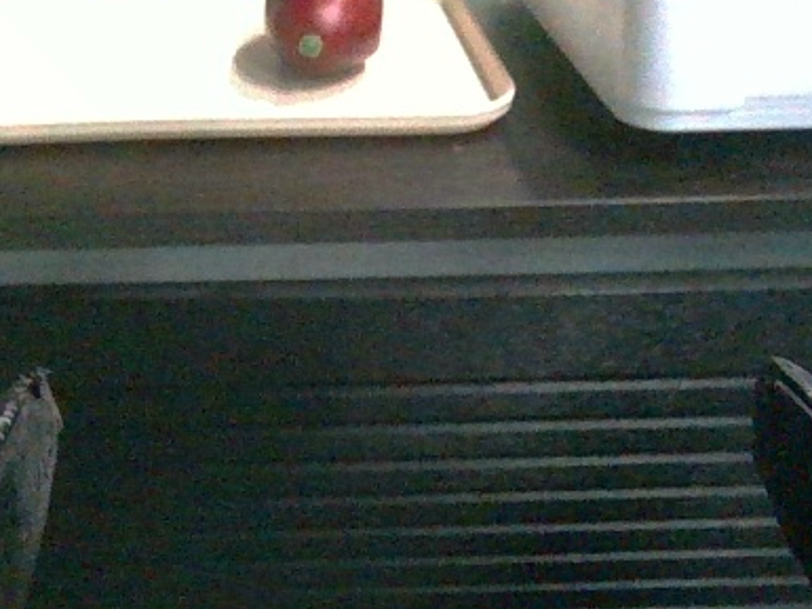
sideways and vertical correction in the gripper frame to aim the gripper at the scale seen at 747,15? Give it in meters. Right by 0.147 m / down by 0.022 m.
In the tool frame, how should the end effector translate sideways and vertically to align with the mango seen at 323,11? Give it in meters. Left by 0.007 m / down by 0.048 m.
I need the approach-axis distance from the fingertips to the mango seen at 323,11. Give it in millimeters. Roughly 319 mm.
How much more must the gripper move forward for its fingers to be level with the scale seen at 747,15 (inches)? Roughly 9.0 in.
